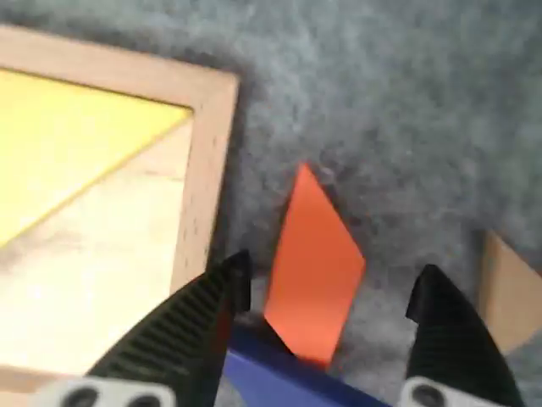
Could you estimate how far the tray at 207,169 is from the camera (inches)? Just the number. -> 4.2
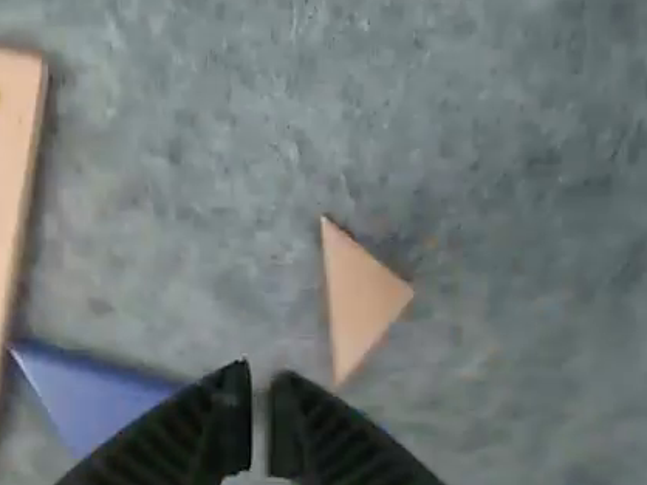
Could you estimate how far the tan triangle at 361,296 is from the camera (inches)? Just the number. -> 8.0
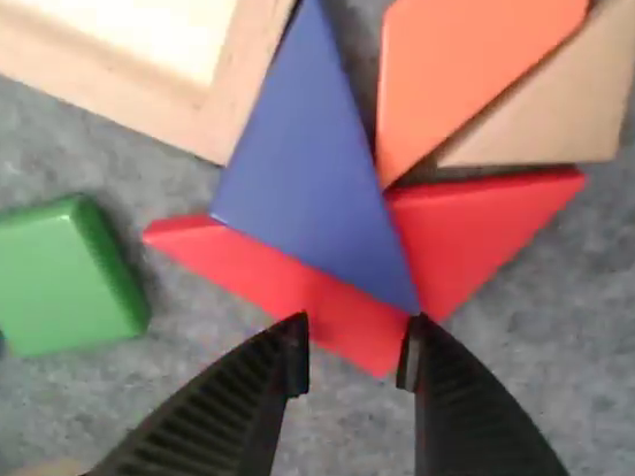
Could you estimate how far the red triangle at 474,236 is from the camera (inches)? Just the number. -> 4.6
